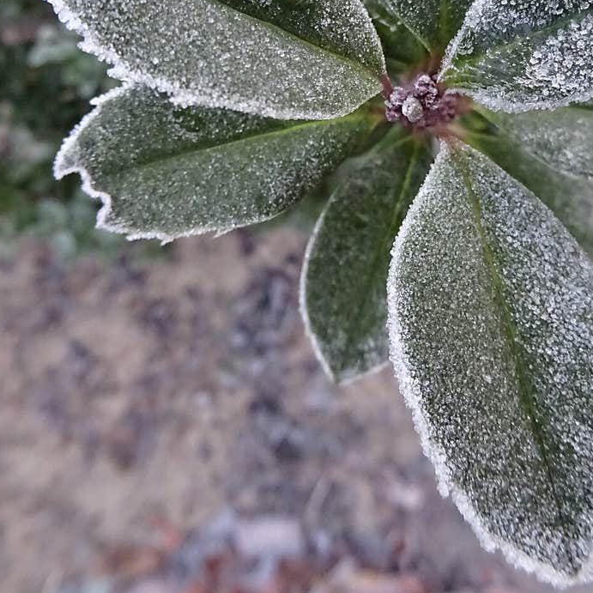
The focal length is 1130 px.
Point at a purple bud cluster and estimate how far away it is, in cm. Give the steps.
Location: (422, 103)
Edges: (384, 103), (462, 103)
Apparent size = 462 − 384 = 78 px
Physical size ≈ 1.0 cm
Distance from the camera = focal length × physical size ÷ apparent size = 1130 × 1.0 ÷ 78 = 14.5 cm
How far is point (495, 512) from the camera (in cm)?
12.8
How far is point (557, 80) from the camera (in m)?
0.128
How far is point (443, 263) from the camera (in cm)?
13.5
